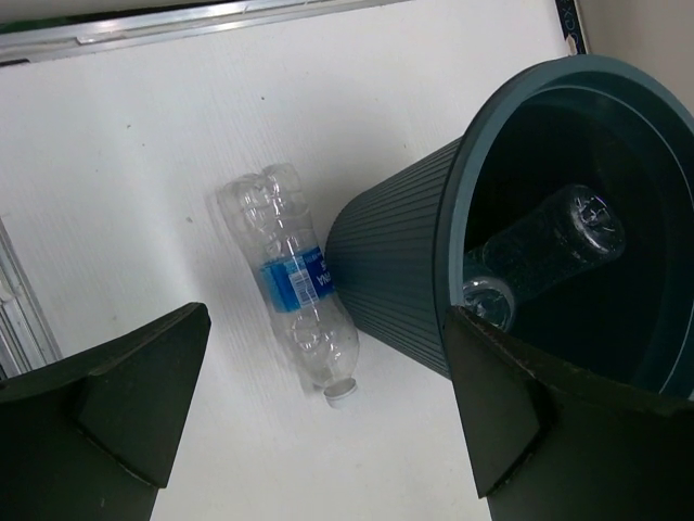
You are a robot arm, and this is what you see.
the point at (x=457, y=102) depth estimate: 49 cm
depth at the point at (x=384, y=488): 46 cm
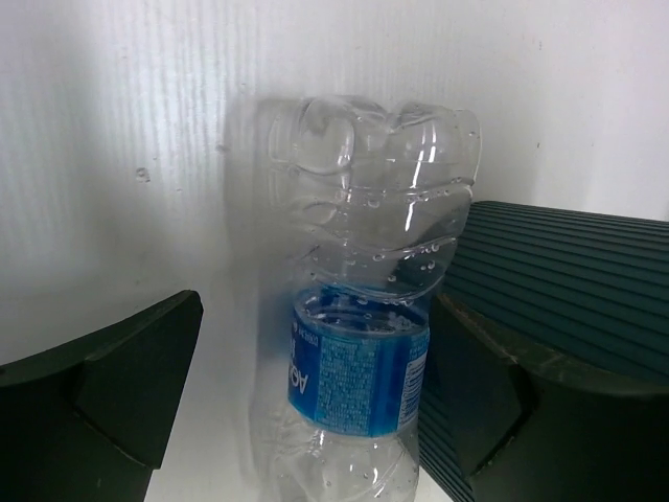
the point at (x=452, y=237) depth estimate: 19 cm
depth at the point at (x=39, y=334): 13 cm
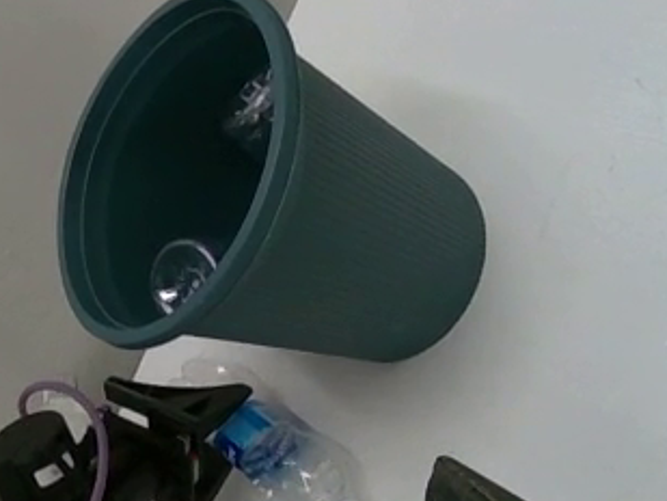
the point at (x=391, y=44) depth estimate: 77 cm
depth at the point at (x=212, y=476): 69 cm
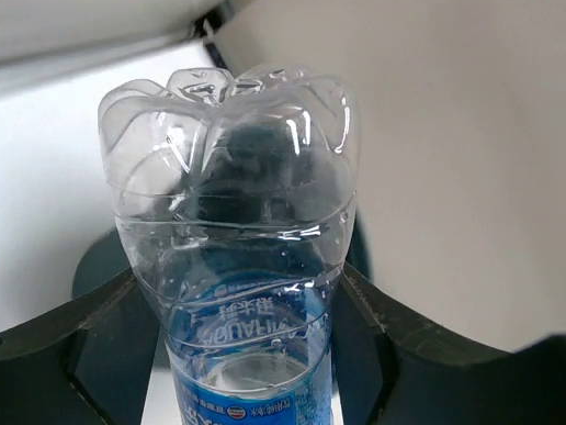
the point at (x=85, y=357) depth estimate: 7 cm
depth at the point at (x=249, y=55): 74 cm
